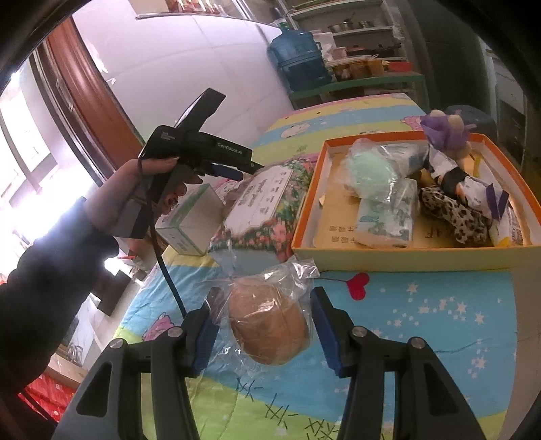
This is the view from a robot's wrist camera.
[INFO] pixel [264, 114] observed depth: 79.5 centimeters
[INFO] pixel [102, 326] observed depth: 119.7 centimeters
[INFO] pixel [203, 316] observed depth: 9.1 centimeters
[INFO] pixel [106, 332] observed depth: 113.0 centimeters
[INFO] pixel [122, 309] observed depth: 122.2 centimeters
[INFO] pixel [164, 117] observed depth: 40.5 centimeters
